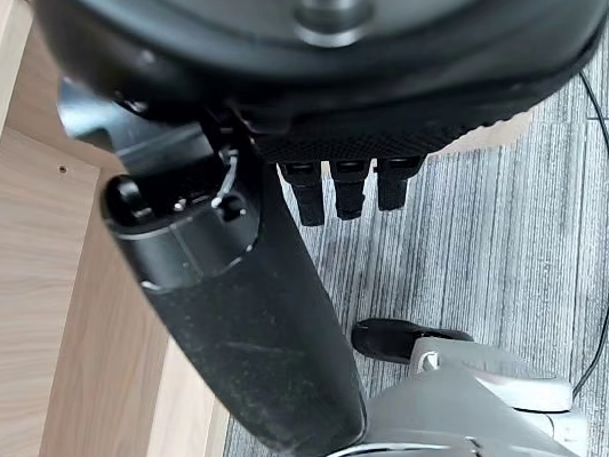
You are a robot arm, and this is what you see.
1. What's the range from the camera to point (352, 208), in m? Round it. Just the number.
0.14
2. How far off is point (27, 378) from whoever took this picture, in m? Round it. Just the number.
0.53
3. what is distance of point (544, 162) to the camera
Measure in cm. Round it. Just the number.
54
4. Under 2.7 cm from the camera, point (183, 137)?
No
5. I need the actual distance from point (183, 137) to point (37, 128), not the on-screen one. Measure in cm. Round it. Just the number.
50
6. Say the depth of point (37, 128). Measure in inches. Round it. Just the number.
17
